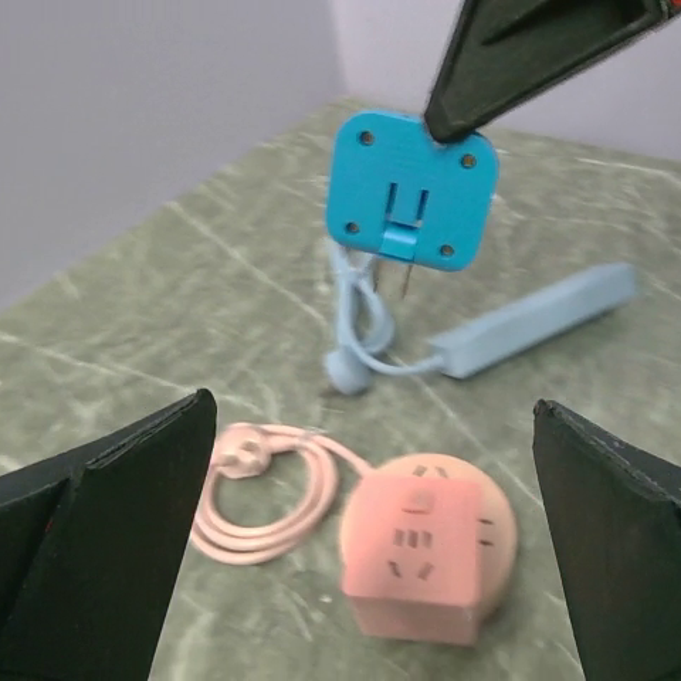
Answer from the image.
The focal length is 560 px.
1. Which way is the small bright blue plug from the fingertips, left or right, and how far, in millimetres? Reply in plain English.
About 11 mm right, I think.
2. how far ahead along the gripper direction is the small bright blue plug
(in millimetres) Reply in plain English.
Approx. 100 mm.
